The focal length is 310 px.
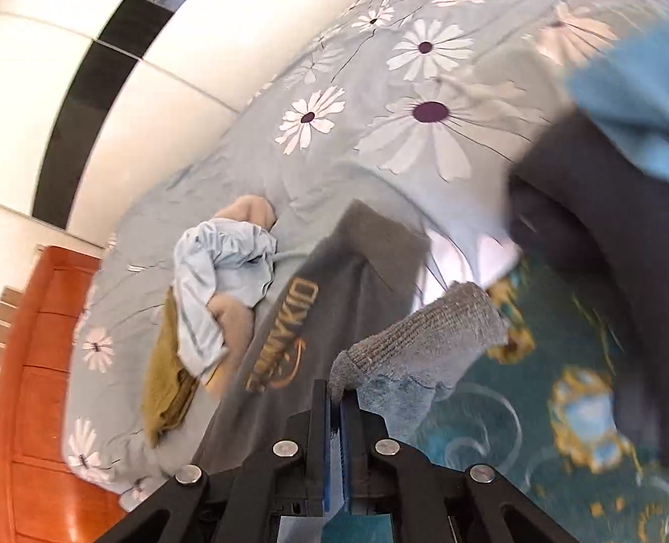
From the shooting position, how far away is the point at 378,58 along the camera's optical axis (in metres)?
0.459

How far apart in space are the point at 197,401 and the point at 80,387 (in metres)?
0.616

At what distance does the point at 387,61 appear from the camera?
433 mm

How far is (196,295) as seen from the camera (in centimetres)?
38.4

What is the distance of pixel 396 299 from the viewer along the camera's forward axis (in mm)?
272

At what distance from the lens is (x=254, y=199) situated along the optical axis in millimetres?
500

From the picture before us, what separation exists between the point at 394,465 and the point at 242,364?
31.8 cm

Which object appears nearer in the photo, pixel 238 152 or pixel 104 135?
pixel 238 152

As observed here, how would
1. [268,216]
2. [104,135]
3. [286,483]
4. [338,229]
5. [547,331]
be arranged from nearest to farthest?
[286,483], [547,331], [338,229], [268,216], [104,135]

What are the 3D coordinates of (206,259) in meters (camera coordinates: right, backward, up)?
(-0.172, -0.390, 0.019)

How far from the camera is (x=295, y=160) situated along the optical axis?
0.519 meters

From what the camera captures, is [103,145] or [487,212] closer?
[487,212]

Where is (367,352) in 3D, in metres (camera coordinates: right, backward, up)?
(0.012, -0.111, -0.030)

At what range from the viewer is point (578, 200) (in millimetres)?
143

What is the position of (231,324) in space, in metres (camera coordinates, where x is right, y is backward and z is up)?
(-0.130, -0.371, -0.065)

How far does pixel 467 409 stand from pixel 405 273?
13.1 cm

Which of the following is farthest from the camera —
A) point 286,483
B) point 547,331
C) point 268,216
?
point 268,216

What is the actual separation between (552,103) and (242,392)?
0.450m

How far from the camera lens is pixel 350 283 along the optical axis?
294 mm

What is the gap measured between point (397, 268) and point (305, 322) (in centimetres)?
10.7

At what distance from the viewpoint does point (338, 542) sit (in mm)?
230

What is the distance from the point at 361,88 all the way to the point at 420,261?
14.27 inches
